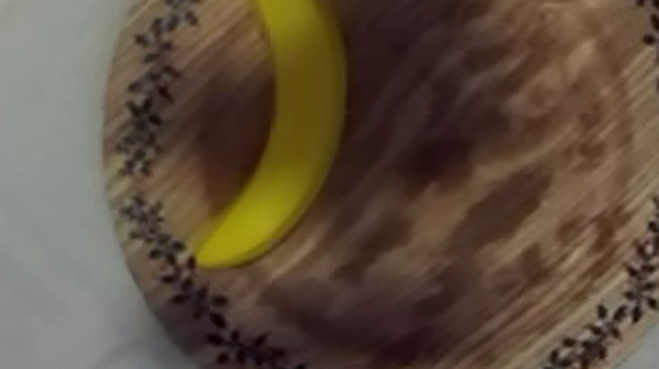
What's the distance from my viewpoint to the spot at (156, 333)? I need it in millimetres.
364 mm.
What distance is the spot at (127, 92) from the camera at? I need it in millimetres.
Somewhere near 345 mm.
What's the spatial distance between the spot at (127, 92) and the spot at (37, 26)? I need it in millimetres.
Close to 65 mm.
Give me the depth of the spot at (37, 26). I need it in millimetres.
Looks like 357 mm.
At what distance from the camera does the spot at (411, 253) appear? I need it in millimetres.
About 362 mm.
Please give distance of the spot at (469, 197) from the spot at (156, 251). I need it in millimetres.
approx 151 mm
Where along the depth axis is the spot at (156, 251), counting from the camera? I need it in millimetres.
Looks like 351 mm.
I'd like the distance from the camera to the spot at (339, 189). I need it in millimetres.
Close to 359 mm.
